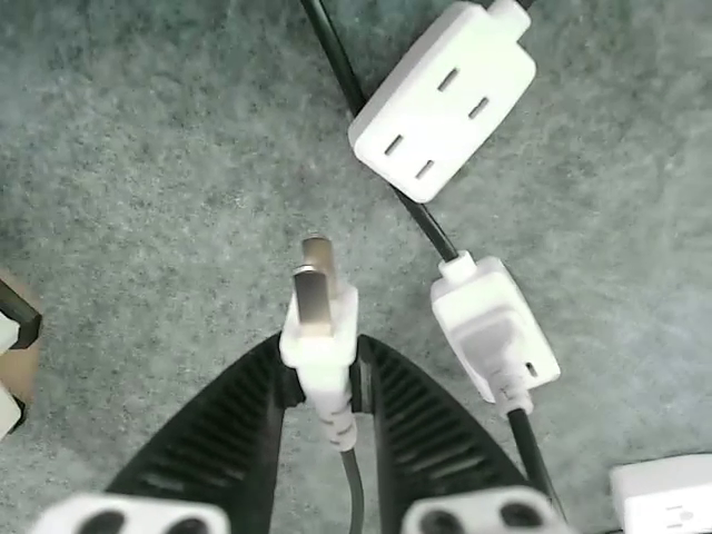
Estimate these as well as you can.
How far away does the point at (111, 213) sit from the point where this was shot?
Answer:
17.8 centimeters
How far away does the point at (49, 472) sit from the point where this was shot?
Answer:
24.4 centimeters
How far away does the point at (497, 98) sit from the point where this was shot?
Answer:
13.7 centimeters
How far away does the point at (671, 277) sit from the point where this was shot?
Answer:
18.2 centimeters
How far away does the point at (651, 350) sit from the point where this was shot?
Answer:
19.8 centimeters
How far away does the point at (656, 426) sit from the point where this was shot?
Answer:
21.6 centimeters
